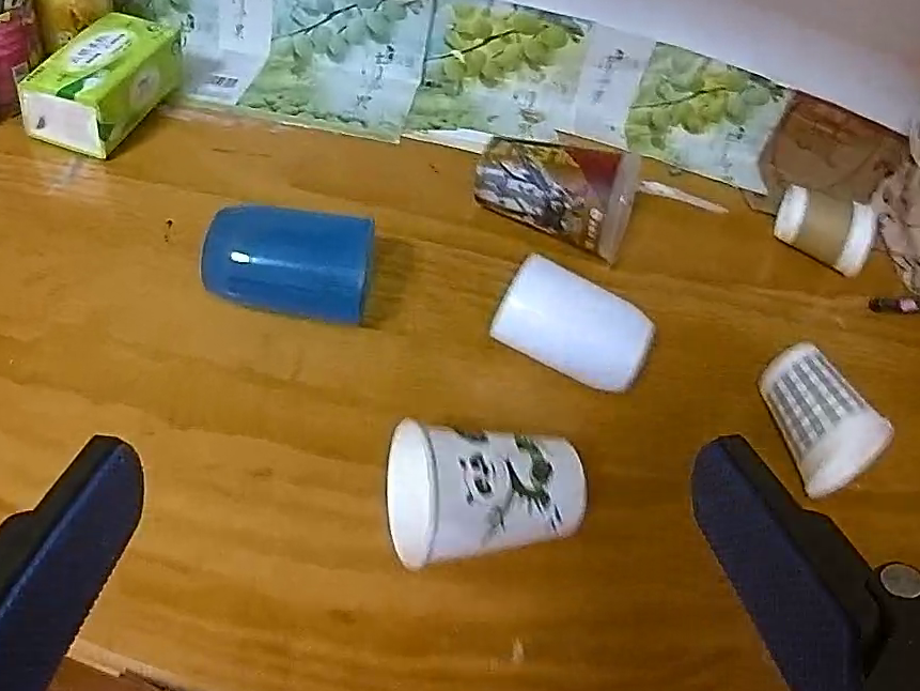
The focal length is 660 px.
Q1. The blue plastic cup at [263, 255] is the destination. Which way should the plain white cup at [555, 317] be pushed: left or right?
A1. Left

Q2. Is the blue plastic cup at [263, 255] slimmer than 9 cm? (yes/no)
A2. Yes

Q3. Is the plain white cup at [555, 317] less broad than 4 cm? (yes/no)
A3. No

